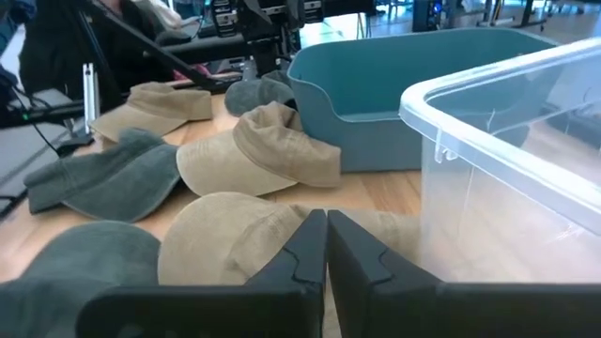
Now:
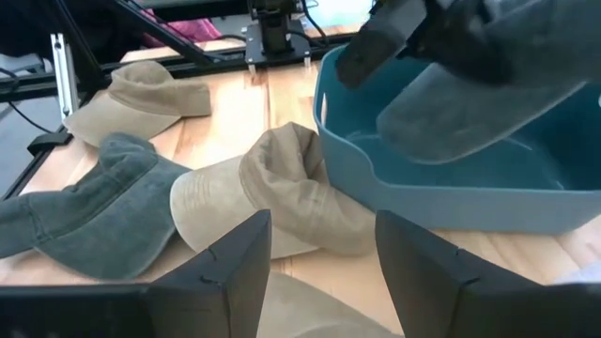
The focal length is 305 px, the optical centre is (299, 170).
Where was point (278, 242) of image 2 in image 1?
[264, 179]
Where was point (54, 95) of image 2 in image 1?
[81, 115]
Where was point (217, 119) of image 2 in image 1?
[217, 123]
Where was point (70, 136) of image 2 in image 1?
[92, 140]
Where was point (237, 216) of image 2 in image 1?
[230, 160]
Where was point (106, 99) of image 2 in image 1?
[125, 107]
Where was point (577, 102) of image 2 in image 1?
hidden
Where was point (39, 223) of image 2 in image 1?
[69, 181]
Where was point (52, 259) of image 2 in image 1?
[76, 209]
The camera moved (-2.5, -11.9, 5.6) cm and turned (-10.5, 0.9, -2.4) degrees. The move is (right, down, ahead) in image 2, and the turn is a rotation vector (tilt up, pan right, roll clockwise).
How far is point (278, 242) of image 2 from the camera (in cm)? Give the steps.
Same point in image 1: (264, 179)
Lens distortion: small
Without the rotation = (264, 179) rotated by (10.5, -0.9, 2.4) degrees = (260, 121)
Shift in y = 121 - 242 = -121 px
Pixels from centre = 121 - 170 = -49 px
Depth = (focal length * move down - pixels from centre * move ahead) / shift = (305 * (-11.9) - (-49) * 5.6) / (-121) = (-3629.5 - (-274.4)) / (-121) = -3355.1 / (-121) = 27.7 cm
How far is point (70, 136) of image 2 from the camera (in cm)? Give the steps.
Same point in image 1: (92, 140)
Lens distortion: small
Without the rotation = (92, 140) rotated by (10.5, -0.9, 2.4) degrees = (79, 72)
Shift in y = 72 - 136 = -64 px
Pixels from centre = 72 - 170 = -98 px
Depth = (focal length * move down - pixels from centre * move ahead) / shift = (305 * (-11.9) - (-98) * 5.6) / (-64) = (-3629.5 - (-548.8)) / (-64) = -3080.7 / (-64) = 48.1 cm
